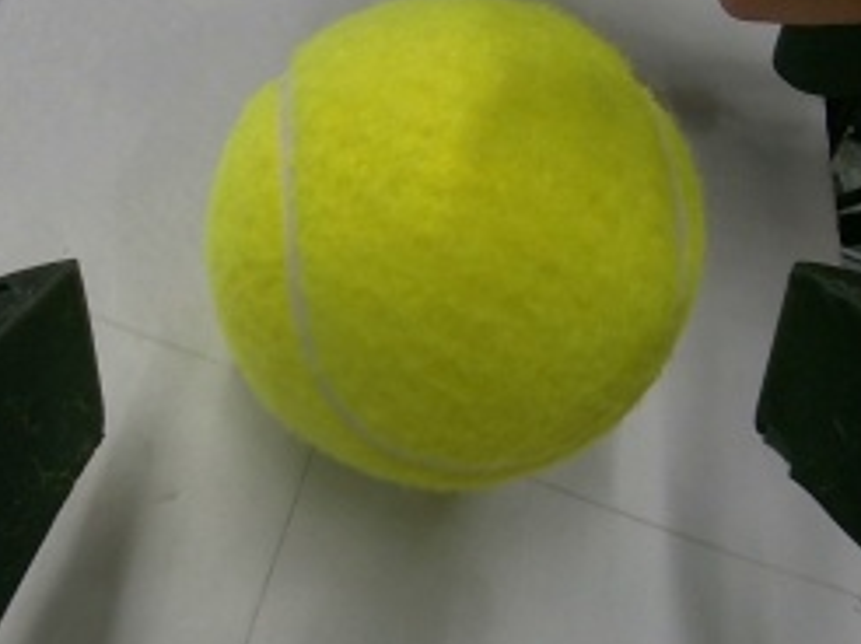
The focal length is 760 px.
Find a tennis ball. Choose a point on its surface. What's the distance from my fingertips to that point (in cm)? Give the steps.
Where the fingertips would meet: pixel (414, 331), depth ≈ 10.8 cm
Tennis ball: pixel (456, 236), depth ≈ 7.9 cm
Ahead = object depth - fingertip depth = 7.9 - 10.8 = -2.9 cm
Right of the fingertips ≈ 0.3 cm
Down from the fingertips ≈ -0.9 cm
Distance = sqrt(ahead^2 + right^2 + down^2) = sqrt((-2.9)^2 + 0.3^2 + (-0.9)^2) = 3.1 cm
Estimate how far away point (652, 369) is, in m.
0.093
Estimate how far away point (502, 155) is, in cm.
8.0
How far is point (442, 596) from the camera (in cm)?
11.9
